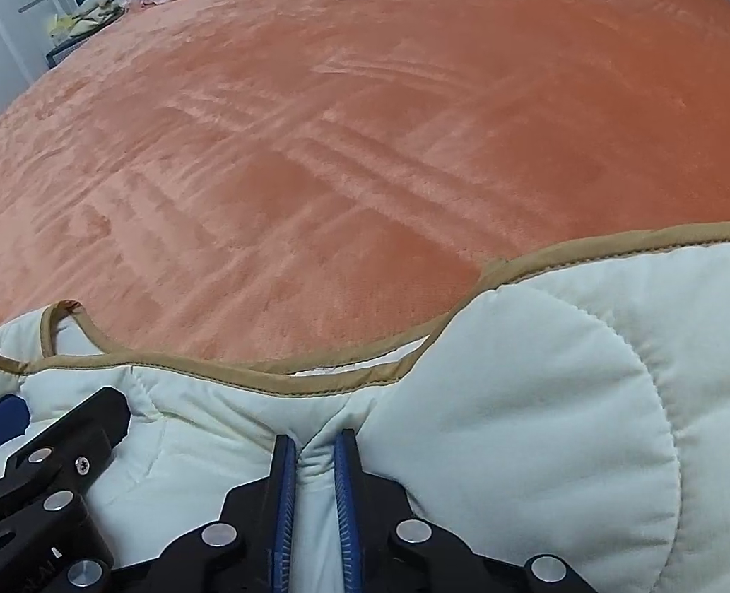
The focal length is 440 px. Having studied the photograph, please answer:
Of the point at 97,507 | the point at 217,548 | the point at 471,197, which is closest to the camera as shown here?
the point at 217,548

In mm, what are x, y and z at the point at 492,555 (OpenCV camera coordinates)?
(29, 54, 79)

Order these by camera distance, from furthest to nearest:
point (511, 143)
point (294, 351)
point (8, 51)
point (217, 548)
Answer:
point (8, 51)
point (511, 143)
point (294, 351)
point (217, 548)

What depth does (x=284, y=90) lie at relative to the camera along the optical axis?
268mm

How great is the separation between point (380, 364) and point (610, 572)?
84 mm

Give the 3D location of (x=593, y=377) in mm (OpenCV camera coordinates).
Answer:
(46, 15, 78)

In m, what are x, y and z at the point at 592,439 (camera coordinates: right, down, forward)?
(0.046, 0.027, 0.075)

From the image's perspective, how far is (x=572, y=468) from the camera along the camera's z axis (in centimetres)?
7.5

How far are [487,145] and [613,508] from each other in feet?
0.540

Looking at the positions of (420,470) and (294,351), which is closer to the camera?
(420,470)

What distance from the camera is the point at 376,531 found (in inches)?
3.03

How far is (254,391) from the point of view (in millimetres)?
122

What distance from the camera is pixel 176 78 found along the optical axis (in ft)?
1.138

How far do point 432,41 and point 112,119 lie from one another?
27.6 cm

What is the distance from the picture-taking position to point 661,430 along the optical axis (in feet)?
0.224

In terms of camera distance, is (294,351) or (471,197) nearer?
(294,351)

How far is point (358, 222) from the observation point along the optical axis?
17.0 centimetres

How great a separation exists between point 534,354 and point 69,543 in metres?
0.104

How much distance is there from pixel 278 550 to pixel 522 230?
0.435 ft

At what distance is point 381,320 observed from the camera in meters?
0.139

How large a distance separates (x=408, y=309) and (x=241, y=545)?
90mm

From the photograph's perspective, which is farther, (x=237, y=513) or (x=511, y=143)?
(x=511, y=143)

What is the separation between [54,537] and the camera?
59 mm
